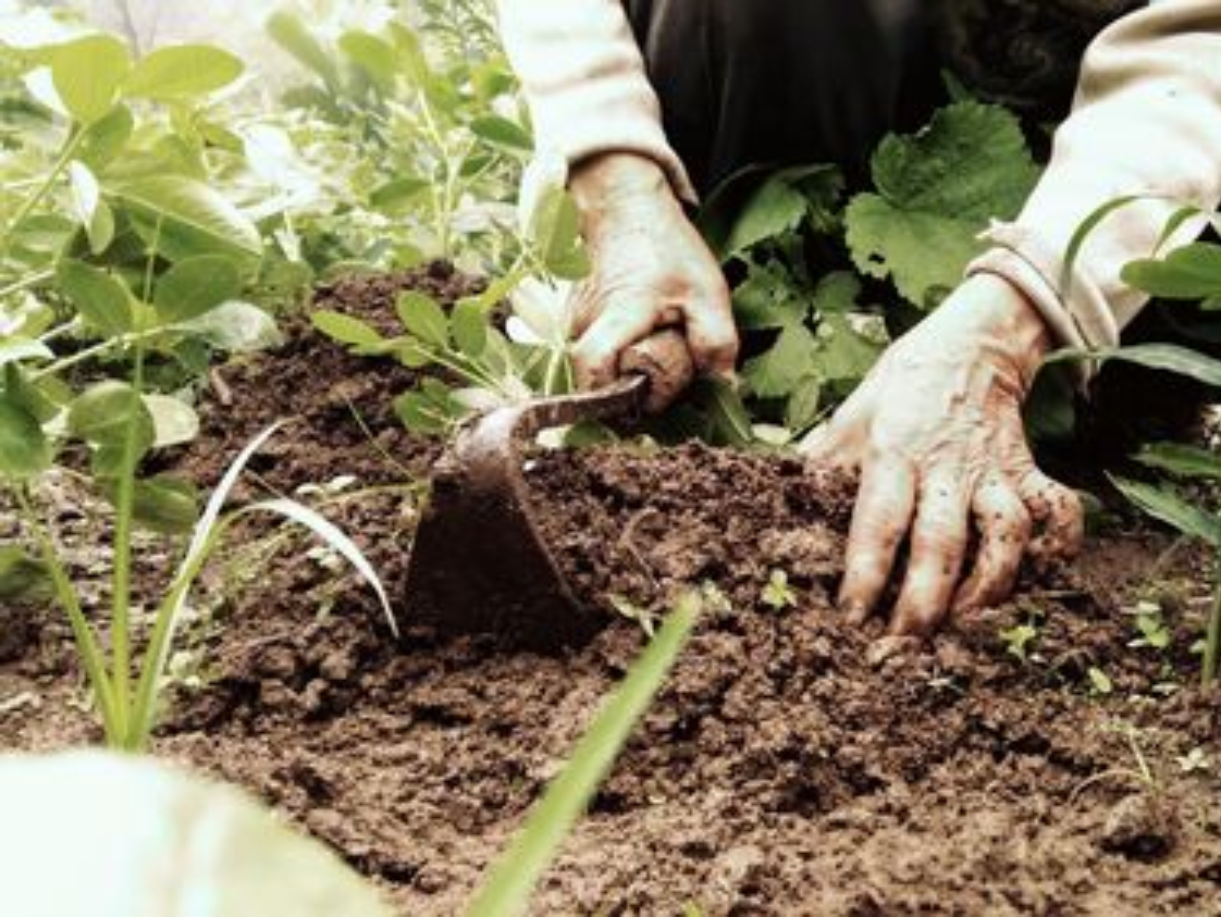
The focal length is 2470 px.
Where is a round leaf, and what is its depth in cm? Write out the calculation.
Location: (184, 73)
Endpoints: (125, 83), (243, 63)
Size in pixels = √((243 - 125)² + (83 - 63)²) = 120 px
Physical size ≈ 5.9 cm
Distance = focal length · physical size / size in pixels = 2470 · 5.9 / 120 = 121.4 cm
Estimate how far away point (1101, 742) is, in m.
1.16
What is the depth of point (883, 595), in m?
1.26
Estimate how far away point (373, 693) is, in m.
1.19
